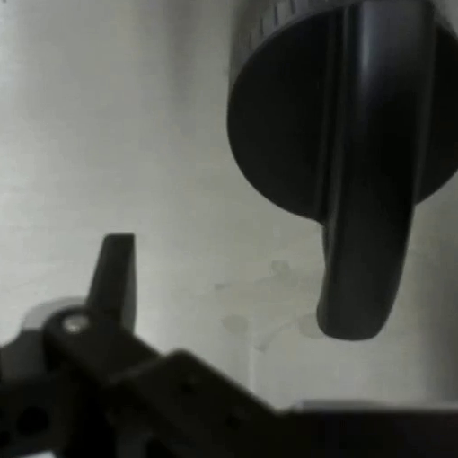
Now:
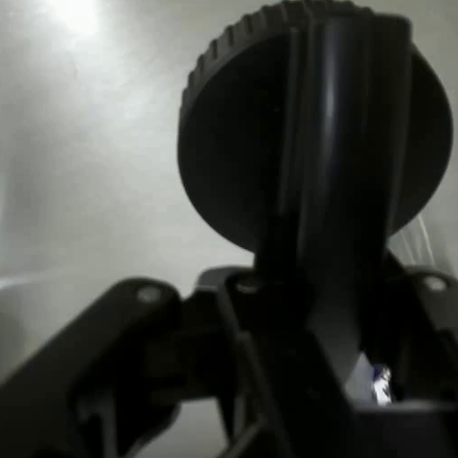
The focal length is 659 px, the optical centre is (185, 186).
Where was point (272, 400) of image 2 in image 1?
on the gripper
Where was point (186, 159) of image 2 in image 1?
moved
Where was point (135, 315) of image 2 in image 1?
on the gripper
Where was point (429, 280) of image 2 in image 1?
on the gripper
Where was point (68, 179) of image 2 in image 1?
out of view
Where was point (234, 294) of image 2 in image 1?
on the gripper
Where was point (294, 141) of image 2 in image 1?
moved
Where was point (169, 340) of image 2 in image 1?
on the gripper
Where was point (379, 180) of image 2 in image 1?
moved
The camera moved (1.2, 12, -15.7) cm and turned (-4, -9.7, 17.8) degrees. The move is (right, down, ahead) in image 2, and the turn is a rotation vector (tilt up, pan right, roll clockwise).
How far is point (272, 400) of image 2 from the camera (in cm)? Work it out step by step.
Same point in image 1: it moves with the camera, so can't triangulate
Estimated depth ≈ 8.9 cm
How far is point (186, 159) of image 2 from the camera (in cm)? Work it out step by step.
Same point in image 1: it moved, so can't triangulate
Estimated depth ≈ 16.1 cm
